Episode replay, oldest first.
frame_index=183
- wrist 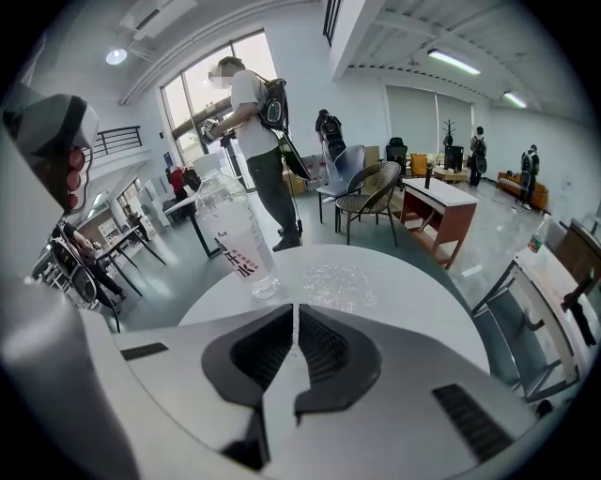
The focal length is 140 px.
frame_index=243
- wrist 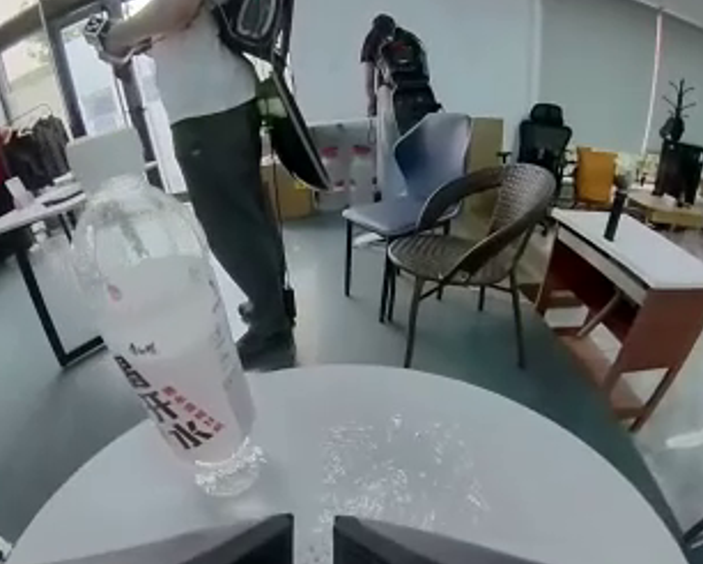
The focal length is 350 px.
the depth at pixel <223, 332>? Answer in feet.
0.6 ft
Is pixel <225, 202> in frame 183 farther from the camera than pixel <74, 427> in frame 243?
no
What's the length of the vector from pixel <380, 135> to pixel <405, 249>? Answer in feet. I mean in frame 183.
10.9 ft
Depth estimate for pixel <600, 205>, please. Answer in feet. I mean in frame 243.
10.5 ft
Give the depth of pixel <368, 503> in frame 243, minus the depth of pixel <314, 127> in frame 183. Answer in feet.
-8.7 ft
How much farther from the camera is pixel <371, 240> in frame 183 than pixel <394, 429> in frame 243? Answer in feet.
3.4 ft
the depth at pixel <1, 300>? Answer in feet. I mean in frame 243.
7.3 ft
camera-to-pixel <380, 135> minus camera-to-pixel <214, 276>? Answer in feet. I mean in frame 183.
4.6 ft
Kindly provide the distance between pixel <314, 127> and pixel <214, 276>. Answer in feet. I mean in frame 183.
11.8 ft
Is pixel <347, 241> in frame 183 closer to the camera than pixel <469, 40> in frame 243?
yes
